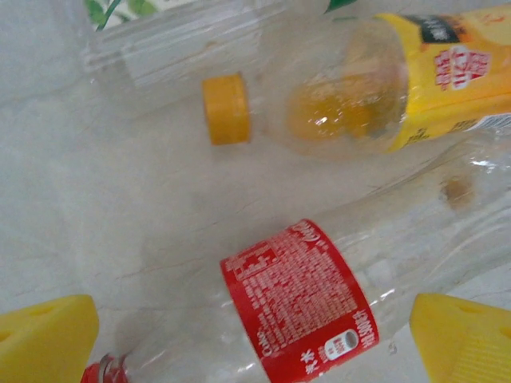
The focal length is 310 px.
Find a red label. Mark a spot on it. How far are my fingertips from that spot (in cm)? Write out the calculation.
Where the fingertips would meet: pixel (253, 311), depth ~ 9.3 cm
Red label: pixel (304, 310), depth ~ 11.2 cm
Forward = object depth - fingertip depth = 11.2 - 9.3 = 1.9 cm
Right of the fingertips ~ 1.8 cm
Down from the fingertips ~ 0.7 cm
Total distance = sqrt(forward**2 + right**2 + down**2) = sqrt(1.9**2 + 1.8**2 + 0.7**2) = 2.7 cm
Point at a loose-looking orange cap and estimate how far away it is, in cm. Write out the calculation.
Pixel: (226, 103)
Opposite edges: (221, 77), (232, 143)
Size in pixels = sqrt((232 - 221)**2 + (143 - 77)**2) = 67 px
Actual size ~ 2.9 cm
Depth = focal length * actual size / size in pixels = 310 * 2.9 / 67 = 13.4 cm
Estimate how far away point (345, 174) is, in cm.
18.0
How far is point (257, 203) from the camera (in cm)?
17.5
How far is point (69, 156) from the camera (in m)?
0.17
